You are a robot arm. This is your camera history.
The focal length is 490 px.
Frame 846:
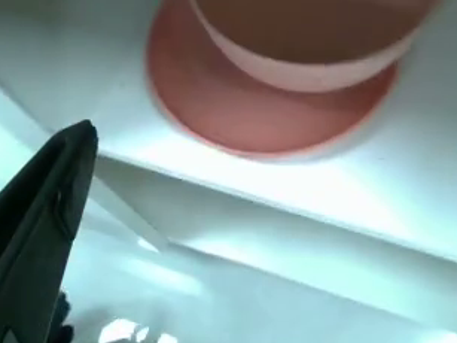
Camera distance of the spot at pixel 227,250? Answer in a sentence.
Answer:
From the viewpoint of this photo, the spot at pixel 227,250 is 56.5 cm away.
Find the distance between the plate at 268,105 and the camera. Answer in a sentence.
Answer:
The range from the camera to the plate at 268,105 is 28.9 cm.
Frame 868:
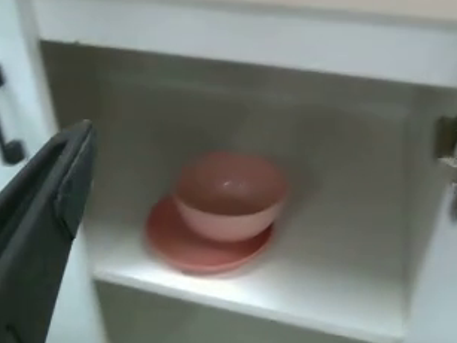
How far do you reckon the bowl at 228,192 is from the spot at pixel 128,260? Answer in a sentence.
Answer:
From the bowl at 228,192 to the spot at pixel 128,260 it is 15.1 cm.
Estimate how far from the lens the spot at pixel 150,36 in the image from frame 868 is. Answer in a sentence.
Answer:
The camera is separated from the spot at pixel 150,36 in the image from frame 868 by 37.3 cm.
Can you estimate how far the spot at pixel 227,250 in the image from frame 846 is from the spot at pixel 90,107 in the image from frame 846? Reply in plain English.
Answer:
Straight-line distance, the spot at pixel 90,107 in the image from frame 846 to the spot at pixel 227,250 in the image from frame 846: 28.7 cm.
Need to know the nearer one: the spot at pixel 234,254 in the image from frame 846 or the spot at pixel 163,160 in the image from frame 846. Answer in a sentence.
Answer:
Measured from the camera, the closer of the spot at pixel 234,254 in the image from frame 846 and the spot at pixel 163,160 in the image from frame 846 is the spot at pixel 163,160 in the image from frame 846.
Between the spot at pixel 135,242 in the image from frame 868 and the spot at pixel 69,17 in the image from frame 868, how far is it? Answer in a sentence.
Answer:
The spot at pixel 135,242 in the image from frame 868 lies at a distance from the spot at pixel 69,17 in the image from frame 868 of about 31.4 cm.
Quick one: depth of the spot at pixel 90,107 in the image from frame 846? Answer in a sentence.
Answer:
The spot at pixel 90,107 in the image from frame 846 has a depth from the camera of 32.5 cm.
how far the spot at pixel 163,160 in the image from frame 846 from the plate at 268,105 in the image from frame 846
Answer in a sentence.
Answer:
The distance separating the spot at pixel 163,160 in the image from frame 846 and the plate at 268,105 in the image from frame 846 is roughly 7.4 cm.
